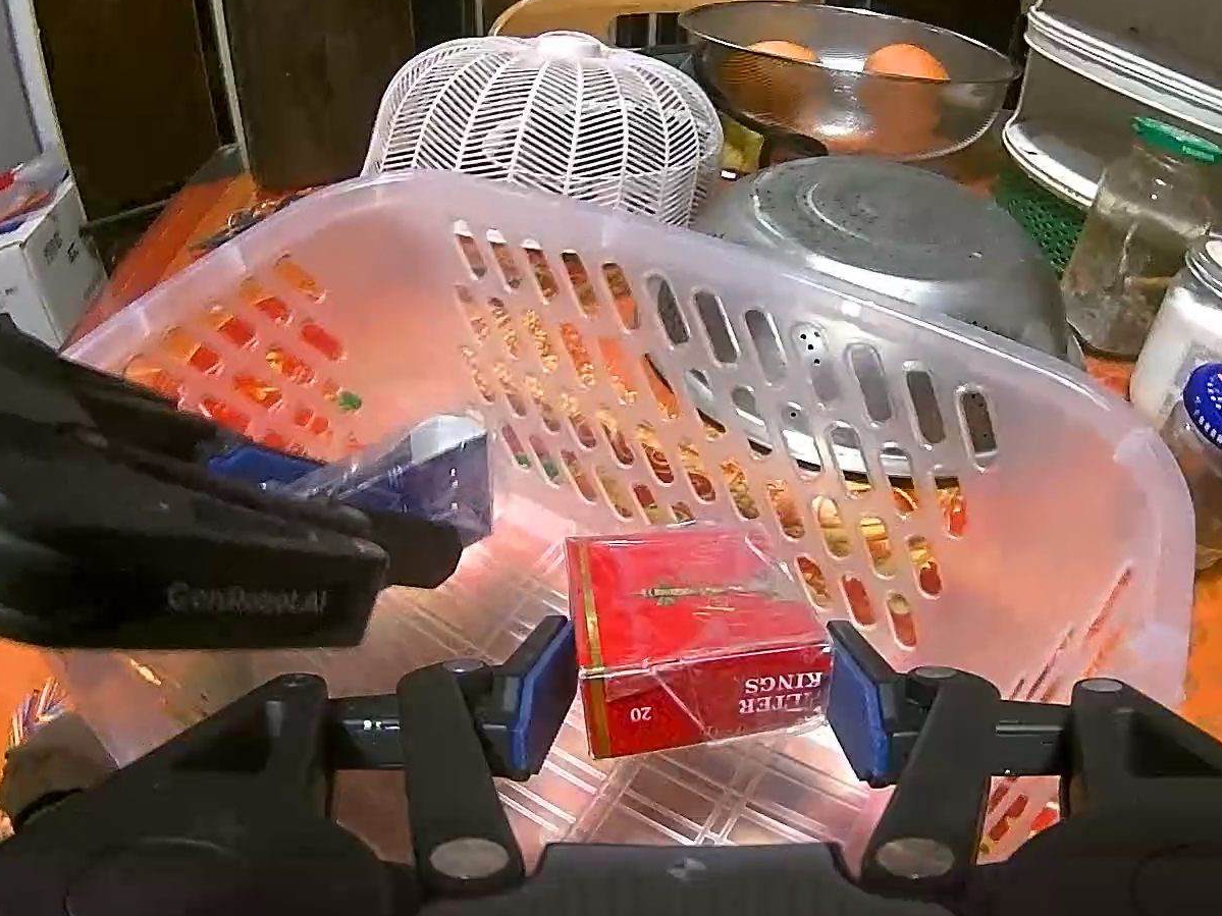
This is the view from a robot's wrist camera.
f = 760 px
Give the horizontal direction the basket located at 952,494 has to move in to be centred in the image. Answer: left
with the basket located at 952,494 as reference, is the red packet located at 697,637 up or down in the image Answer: down
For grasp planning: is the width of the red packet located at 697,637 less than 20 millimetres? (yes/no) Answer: no
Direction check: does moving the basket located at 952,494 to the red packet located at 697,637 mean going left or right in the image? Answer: left
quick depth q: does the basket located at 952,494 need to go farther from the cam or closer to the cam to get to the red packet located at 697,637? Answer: closer
